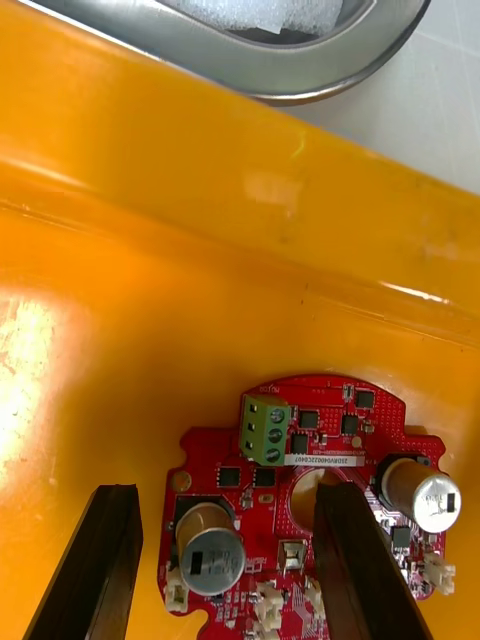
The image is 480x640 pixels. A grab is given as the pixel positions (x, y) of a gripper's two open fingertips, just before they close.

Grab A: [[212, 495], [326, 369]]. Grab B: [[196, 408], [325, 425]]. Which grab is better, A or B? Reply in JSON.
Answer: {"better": "B", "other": "blocked"}

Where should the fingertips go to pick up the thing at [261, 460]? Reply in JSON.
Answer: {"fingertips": [[174, 416], [341, 433]]}

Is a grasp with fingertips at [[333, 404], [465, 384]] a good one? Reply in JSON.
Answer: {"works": false, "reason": "misses"}

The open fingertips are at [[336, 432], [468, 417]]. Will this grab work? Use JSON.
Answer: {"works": false, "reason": "misses"}

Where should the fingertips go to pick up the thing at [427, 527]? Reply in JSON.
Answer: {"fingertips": [[377, 540], [441, 431]]}

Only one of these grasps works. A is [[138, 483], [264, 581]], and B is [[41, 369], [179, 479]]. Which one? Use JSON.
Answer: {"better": "A", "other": "misses"}

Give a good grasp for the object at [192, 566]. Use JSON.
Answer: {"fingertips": [[133, 524], [256, 573]]}

